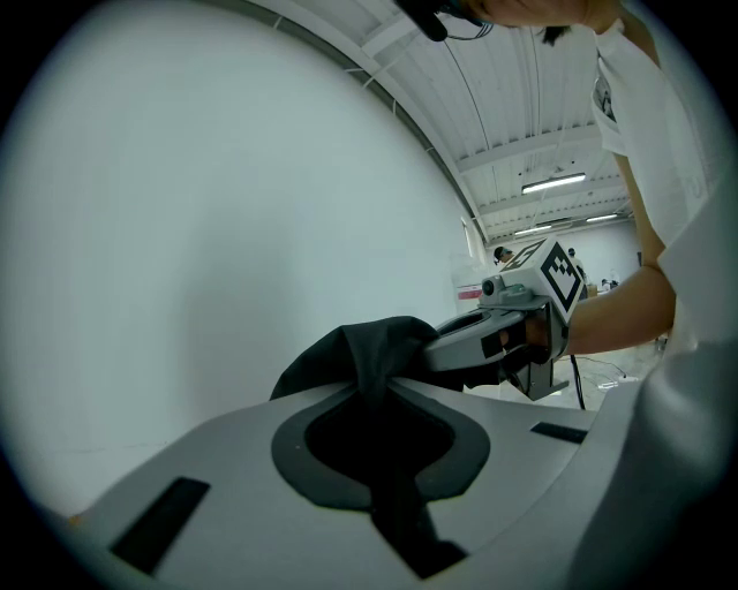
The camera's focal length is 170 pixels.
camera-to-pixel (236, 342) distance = 27.2 centimetres
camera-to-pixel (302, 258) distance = 40.1 centimetres
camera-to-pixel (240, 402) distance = 25.2 centimetres
